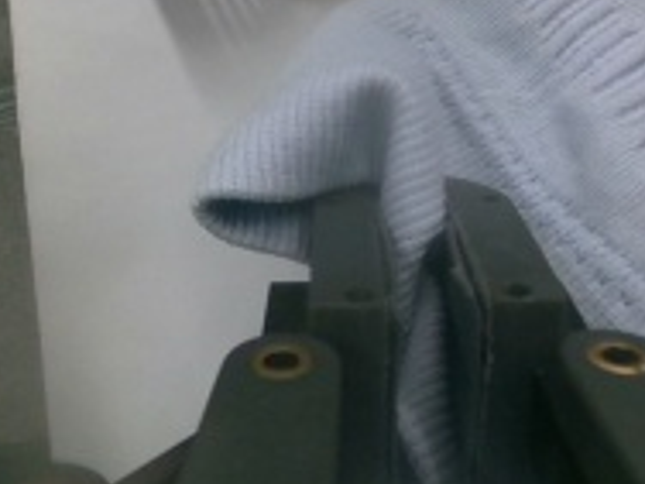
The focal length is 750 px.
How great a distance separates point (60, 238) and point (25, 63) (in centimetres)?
7.7

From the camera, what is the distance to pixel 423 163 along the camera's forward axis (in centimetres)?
10.7

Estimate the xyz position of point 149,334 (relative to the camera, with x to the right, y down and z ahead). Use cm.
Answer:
(-4.0, 2.1, 17.7)

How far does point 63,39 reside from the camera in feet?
0.810

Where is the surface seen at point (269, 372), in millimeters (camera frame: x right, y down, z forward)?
(-5, 12, 70)

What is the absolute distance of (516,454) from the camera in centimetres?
7.6

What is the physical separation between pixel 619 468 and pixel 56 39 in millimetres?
236

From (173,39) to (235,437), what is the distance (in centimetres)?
20.4

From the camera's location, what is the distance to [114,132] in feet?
0.718

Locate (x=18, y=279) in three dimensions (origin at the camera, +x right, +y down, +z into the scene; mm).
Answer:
(-428, 52, 1071)

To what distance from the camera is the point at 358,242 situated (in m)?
0.089

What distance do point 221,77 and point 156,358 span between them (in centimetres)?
9.7

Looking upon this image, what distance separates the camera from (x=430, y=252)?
0.322 feet

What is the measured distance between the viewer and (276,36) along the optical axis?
240mm

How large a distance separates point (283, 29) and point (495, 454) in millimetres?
192

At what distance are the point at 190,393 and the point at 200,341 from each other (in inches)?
0.50

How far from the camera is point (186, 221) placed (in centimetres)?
19.6

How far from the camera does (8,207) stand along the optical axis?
1.153 meters
